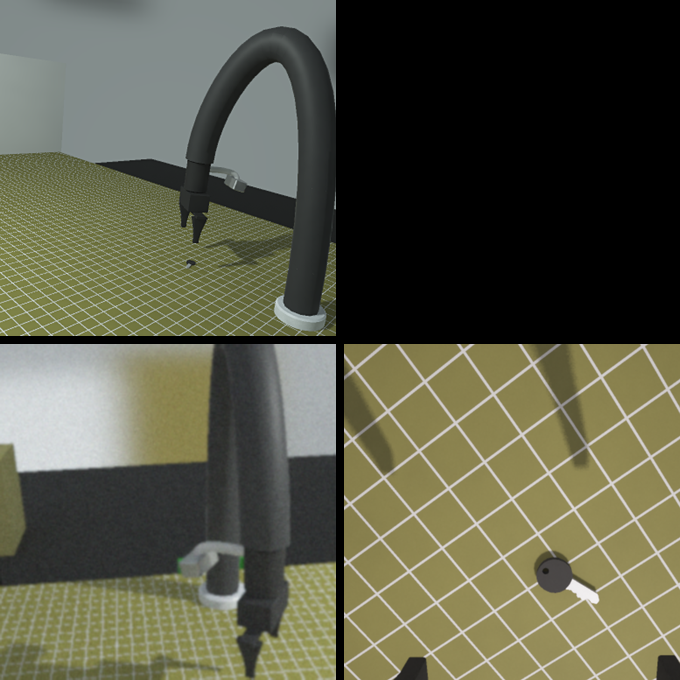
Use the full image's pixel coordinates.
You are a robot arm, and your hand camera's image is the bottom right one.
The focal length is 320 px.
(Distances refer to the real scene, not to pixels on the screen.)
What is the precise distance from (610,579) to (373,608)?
0.476 feet

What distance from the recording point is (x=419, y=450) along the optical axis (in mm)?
179

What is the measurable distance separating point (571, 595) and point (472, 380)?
5.27 inches

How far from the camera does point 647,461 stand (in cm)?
17.2

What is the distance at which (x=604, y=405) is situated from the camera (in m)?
0.167

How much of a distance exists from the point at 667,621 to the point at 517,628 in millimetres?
94

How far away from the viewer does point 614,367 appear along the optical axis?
0.162m

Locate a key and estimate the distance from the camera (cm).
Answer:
[562, 579], 18.8 cm

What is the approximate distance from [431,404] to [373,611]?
12.9 cm

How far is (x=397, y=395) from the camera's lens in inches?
6.82

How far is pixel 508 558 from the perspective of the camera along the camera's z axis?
0.191 metres

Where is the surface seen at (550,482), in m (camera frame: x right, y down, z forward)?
(0.022, -0.016, 0.179)

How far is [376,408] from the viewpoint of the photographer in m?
0.175

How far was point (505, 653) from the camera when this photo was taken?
20.7 centimetres

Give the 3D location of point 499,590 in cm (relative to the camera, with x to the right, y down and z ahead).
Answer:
(-0.7, 4.7, 19.7)
